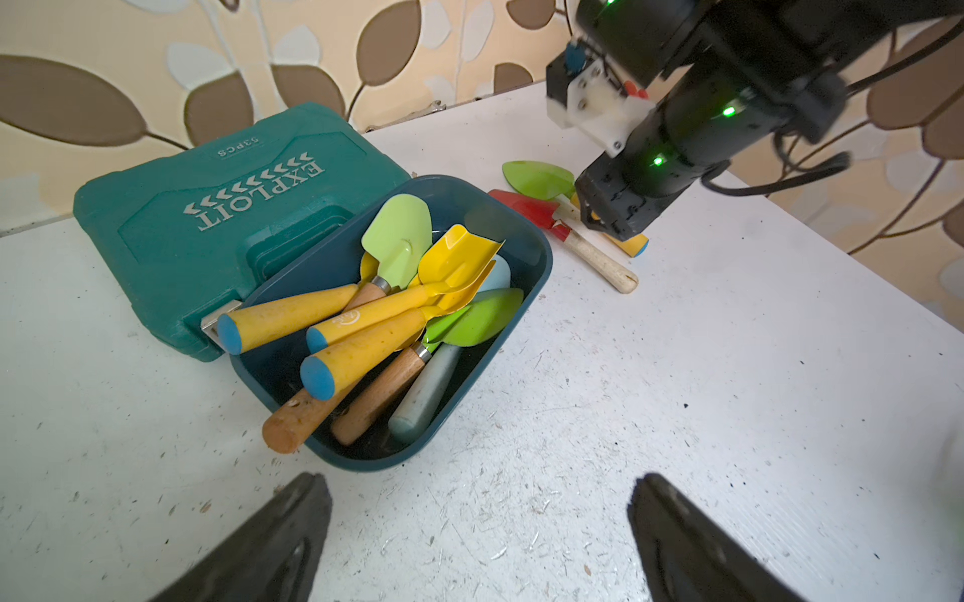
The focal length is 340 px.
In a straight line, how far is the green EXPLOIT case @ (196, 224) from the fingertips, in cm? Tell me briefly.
I'd put it at 32.4 cm.
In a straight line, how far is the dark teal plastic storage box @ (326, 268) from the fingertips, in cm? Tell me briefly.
I'd put it at 24.1 cm.
